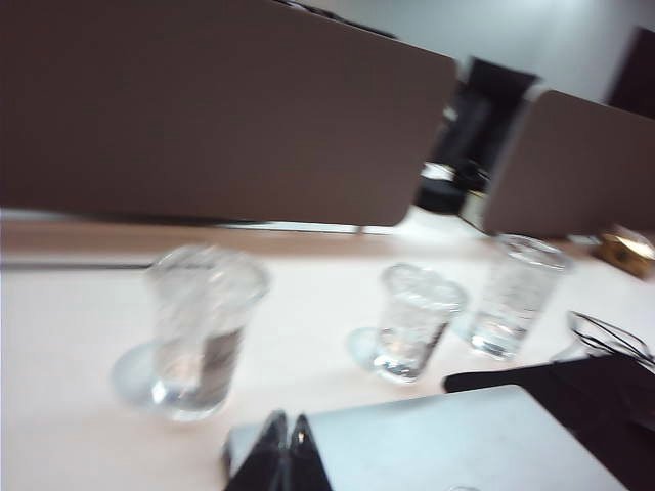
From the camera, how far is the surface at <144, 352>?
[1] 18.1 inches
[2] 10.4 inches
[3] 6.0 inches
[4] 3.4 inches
[1] 18.1 inches
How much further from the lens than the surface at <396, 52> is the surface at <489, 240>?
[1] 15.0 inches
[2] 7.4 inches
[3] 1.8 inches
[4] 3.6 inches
[1] 15.0 inches
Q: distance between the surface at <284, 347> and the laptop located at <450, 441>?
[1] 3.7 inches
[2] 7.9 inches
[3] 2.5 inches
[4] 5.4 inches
[2] 7.9 inches
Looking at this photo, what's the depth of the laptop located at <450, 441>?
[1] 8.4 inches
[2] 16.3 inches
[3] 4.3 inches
[2] 16.3 inches
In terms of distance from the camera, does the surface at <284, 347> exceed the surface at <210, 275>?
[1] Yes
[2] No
[1] Yes
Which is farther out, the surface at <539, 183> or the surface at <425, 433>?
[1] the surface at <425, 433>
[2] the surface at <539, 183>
[2] the surface at <539, 183>
